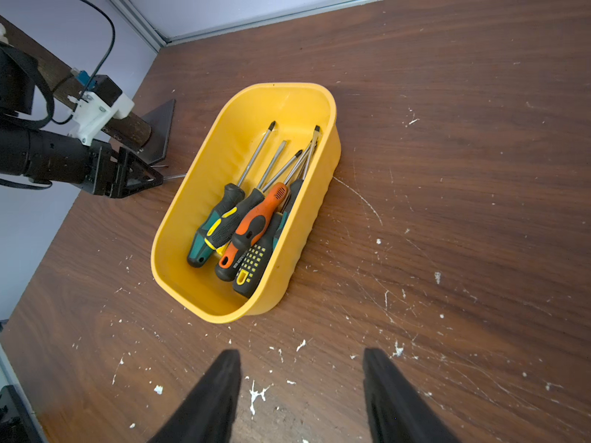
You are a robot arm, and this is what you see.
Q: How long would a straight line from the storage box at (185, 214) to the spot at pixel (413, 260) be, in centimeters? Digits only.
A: 26.0
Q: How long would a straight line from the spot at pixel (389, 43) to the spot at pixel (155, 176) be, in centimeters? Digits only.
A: 40.7
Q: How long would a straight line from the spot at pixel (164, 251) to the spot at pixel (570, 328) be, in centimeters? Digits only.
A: 36.8
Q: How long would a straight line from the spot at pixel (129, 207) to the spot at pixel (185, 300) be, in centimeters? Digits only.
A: 32.7
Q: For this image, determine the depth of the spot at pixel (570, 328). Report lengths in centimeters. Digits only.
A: 17.8
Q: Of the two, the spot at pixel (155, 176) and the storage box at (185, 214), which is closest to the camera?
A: storage box at (185, 214)
